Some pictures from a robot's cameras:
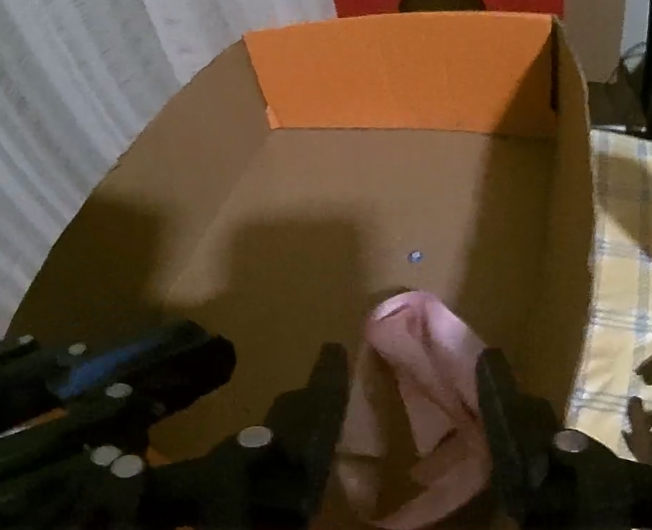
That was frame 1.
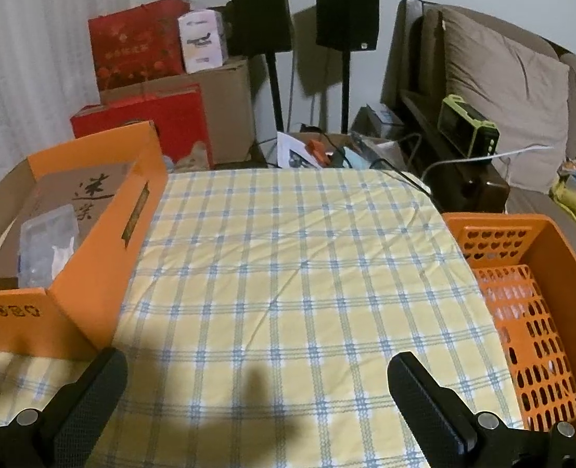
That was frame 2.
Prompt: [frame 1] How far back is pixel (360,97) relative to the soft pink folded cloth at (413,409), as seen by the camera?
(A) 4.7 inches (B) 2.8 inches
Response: (A) 4.7 inches

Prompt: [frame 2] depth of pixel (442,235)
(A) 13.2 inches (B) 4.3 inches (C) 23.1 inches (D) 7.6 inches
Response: (A) 13.2 inches

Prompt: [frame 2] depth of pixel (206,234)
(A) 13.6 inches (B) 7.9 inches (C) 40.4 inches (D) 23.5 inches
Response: (A) 13.6 inches

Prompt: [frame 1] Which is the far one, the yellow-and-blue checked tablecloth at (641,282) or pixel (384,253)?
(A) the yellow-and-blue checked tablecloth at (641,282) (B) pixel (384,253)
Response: (B) pixel (384,253)

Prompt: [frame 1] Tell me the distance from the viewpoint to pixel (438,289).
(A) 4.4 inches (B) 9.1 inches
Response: (B) 9.1 inches

